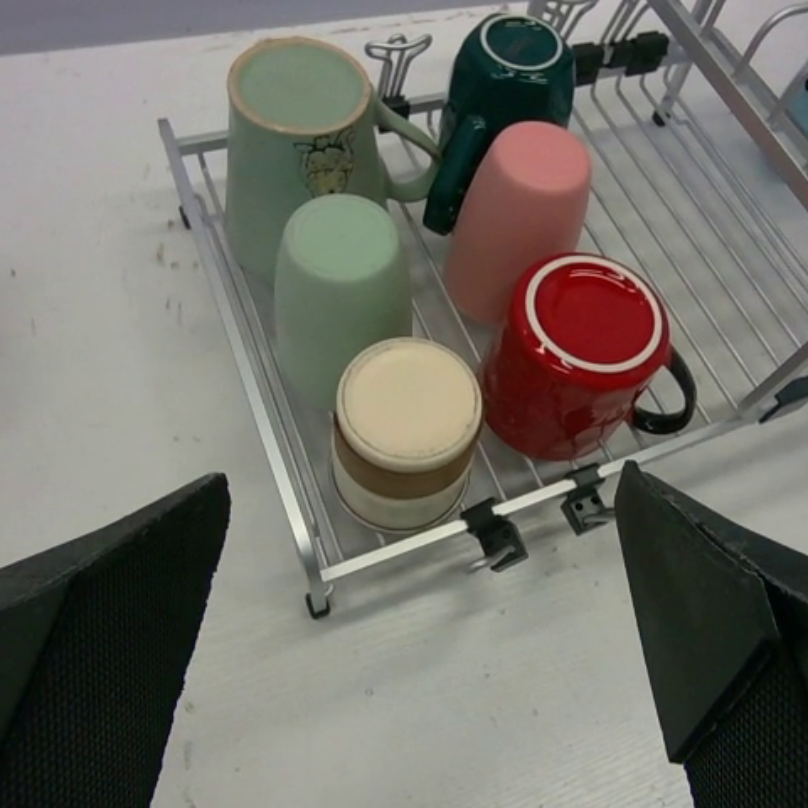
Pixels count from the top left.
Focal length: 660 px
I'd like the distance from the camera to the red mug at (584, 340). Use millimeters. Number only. 315
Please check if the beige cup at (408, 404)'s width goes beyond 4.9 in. No.
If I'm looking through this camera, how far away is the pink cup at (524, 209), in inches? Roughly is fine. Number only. 13
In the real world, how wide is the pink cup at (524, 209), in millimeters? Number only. 65
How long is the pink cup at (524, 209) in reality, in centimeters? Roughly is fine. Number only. 12
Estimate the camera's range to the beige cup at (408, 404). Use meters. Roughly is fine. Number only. 0.28
